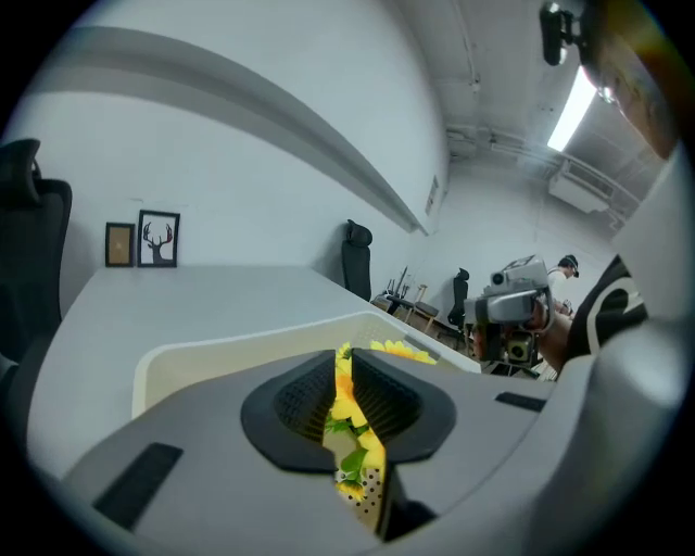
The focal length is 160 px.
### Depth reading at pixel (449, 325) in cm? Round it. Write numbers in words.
Two hundred thirty-seven centimetres.

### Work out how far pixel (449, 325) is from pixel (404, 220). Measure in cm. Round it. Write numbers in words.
One hundred eighty-five centimetres.

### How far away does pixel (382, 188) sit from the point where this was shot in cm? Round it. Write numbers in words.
One hundred nineteen centimetres.

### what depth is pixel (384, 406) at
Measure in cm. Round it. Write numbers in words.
Eight centimetres.

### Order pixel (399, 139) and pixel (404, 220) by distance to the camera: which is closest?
Pixel (399, 139).

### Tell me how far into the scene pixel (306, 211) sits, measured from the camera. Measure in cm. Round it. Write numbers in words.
Eighty-four centimetres.

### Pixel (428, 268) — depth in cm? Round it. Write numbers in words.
Two hundred sixty-two centimetres.

